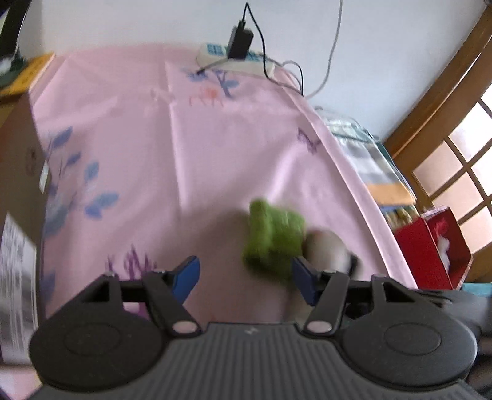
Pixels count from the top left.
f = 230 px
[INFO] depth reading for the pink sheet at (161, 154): 25 cm
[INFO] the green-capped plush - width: 5 cm
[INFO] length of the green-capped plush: 7 cm
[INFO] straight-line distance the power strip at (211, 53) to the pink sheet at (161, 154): 29 cm
